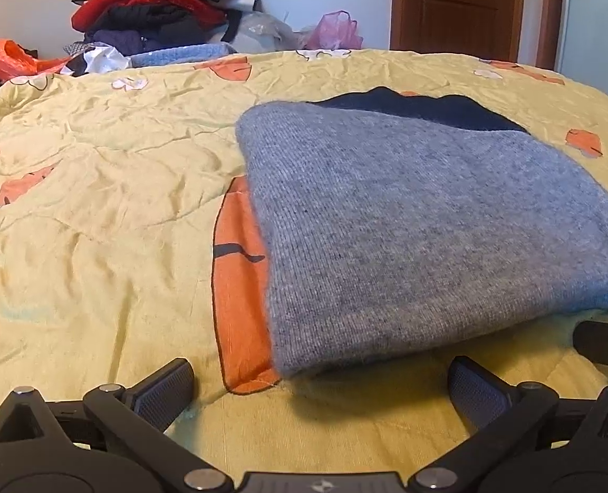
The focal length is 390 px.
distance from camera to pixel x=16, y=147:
15.2 inches
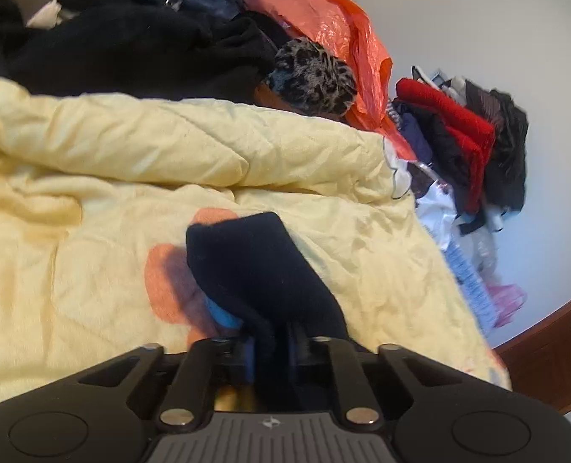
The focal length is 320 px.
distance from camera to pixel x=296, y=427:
2.2 inches
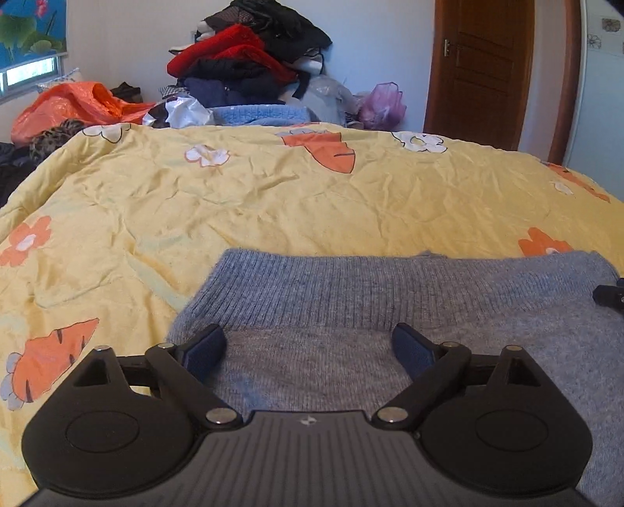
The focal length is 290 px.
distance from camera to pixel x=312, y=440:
2.0 inches
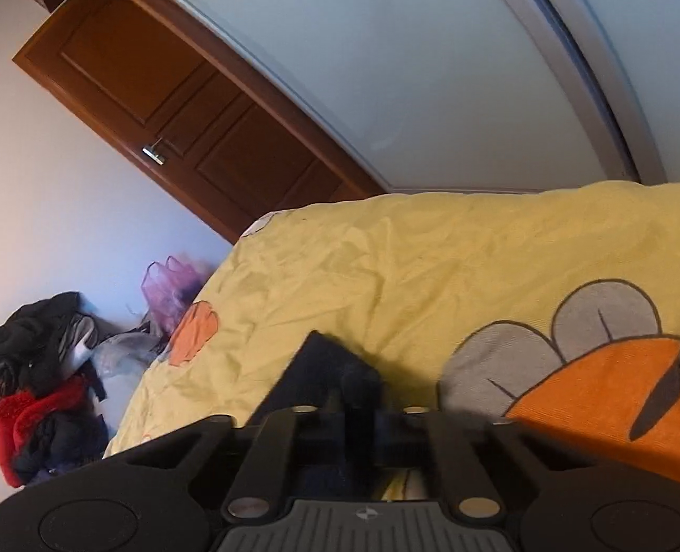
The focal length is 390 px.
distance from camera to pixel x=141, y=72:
68.5 inches
